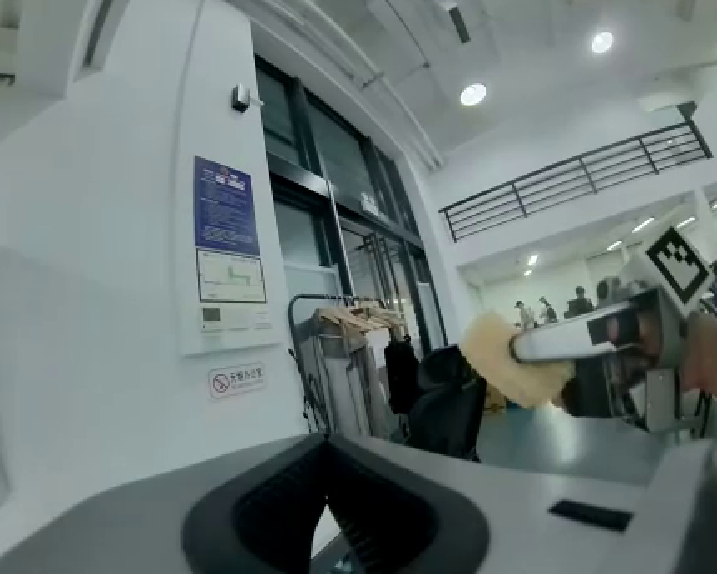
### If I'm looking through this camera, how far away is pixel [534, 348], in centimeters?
17.5 centimeters

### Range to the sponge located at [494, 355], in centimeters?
19.9 centimeters

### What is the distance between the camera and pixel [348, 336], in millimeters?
1228 millimeters

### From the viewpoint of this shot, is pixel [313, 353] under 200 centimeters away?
Yes

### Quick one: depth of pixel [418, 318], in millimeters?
3277 millimeters

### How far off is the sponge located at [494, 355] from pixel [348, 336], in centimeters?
105.9 centimeters

